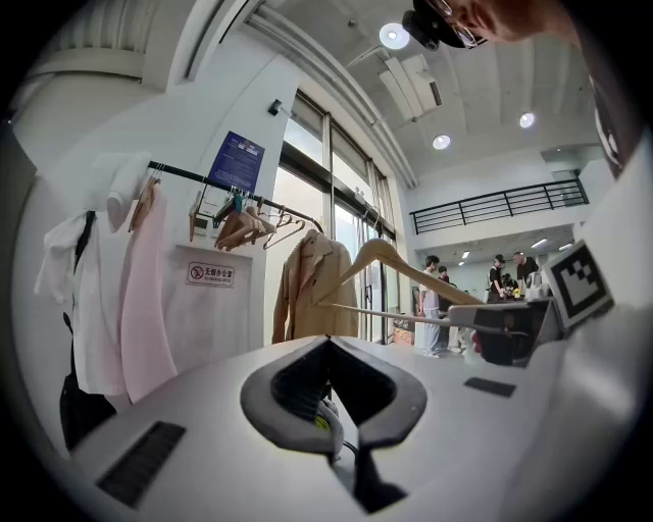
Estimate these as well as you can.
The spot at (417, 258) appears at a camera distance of 4.321 m.
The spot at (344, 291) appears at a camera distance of 0.600 m.
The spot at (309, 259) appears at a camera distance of 0.822 m.
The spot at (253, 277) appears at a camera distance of 0.868 m.
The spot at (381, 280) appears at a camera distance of 2.826 m.
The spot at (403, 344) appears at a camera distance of 2.728 m.
